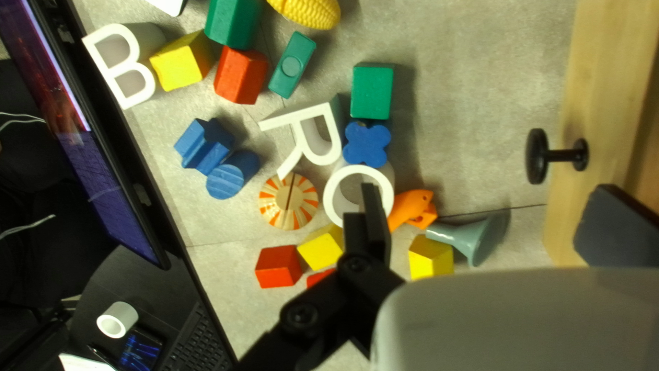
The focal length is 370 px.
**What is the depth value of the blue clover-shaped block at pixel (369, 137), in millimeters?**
Approx. 295 millimeters

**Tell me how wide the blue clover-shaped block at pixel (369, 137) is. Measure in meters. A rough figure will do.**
Approx. 0.03 meters

